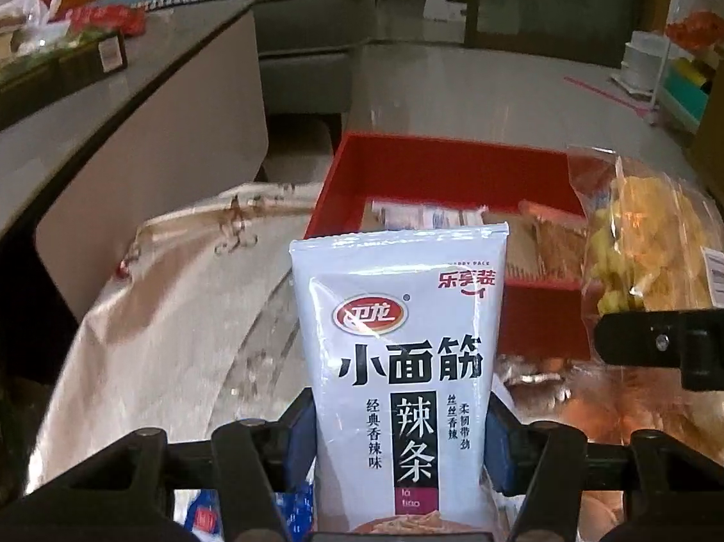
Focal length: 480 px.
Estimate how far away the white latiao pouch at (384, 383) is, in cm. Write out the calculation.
Physical size: about 5.2 cm
Edges: (312, 388), (491, 377)
Apparent size = sqrt((491 - 312)^2 + (388 - 377)^2) = 179 px
Depth = focal length * physical size / apparent size = 480 * 5.2 / 179 = 13.9 cm
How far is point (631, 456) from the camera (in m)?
0.085
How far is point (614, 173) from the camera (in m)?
0.163
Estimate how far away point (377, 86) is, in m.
1.325
